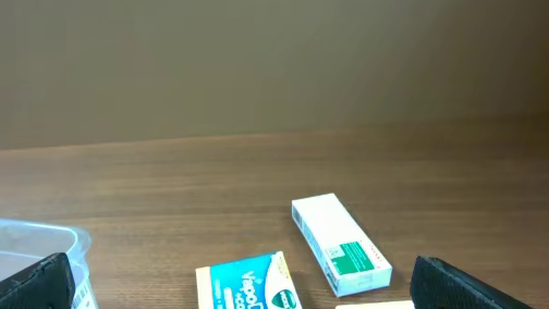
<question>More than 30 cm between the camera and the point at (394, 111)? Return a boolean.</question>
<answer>true</answer>
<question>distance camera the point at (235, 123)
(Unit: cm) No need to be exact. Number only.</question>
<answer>63</answer>
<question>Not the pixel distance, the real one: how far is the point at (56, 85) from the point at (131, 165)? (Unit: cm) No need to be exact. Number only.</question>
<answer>21</answer>
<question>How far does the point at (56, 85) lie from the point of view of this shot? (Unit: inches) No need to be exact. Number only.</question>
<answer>23</answer>
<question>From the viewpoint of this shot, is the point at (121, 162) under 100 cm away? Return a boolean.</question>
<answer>true</answer>
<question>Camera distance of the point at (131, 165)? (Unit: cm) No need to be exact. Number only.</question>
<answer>55</answer>
